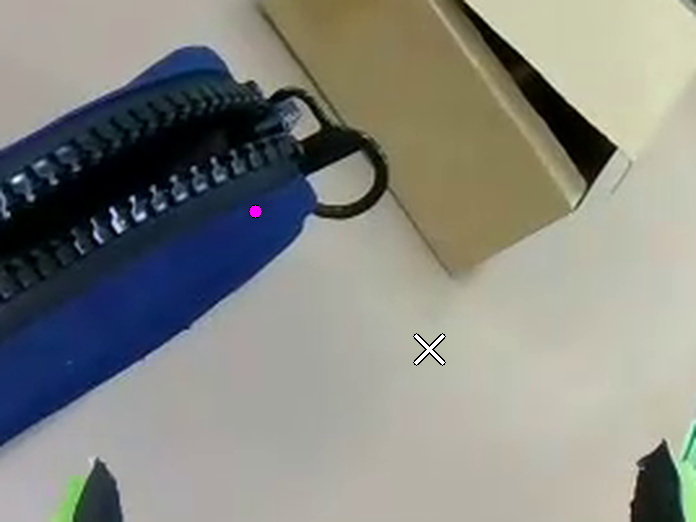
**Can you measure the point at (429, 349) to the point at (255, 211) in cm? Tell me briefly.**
Estimated: 18.6 cm.

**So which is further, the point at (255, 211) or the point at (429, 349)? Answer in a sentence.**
My answer is the point at (429, 349).

